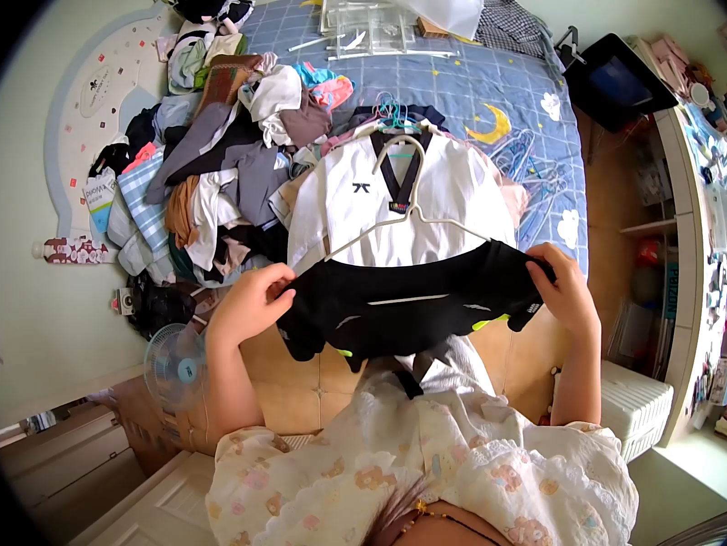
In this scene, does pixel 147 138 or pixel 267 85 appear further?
pixel 147 138

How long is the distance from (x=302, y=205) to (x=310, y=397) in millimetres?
1058

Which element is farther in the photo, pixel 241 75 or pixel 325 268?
pixel 241 75

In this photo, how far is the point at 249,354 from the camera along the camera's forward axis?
144.2cm

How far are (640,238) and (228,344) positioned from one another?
2.255 m

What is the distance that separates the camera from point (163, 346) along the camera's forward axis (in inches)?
38.21

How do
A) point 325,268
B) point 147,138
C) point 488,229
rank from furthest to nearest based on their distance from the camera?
point 147,138, point 488,229, point 325,268

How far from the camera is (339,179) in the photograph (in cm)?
79.5

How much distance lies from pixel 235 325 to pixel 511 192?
0.880 m

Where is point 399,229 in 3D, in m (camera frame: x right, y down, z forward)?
(0.107, -0.128, 0.817)

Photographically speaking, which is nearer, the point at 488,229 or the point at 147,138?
the point at 488,229

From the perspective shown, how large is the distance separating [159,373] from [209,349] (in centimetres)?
96.3

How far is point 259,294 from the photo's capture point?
32.7 centimetres

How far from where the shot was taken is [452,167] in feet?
2.548

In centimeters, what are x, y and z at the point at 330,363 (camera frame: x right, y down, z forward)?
(-17.8, 47.3, 140.6)

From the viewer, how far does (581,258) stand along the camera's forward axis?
33.37 inches

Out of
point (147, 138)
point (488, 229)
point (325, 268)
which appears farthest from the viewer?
point (147, 138)

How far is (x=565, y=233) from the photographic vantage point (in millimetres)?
848

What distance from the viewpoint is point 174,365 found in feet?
3.454

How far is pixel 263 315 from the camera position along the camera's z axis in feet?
1.102

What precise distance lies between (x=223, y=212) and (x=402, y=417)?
0.811m

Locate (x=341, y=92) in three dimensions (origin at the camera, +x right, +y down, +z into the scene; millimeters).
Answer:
(-95, -692, 913)

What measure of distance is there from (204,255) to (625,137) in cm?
219.9
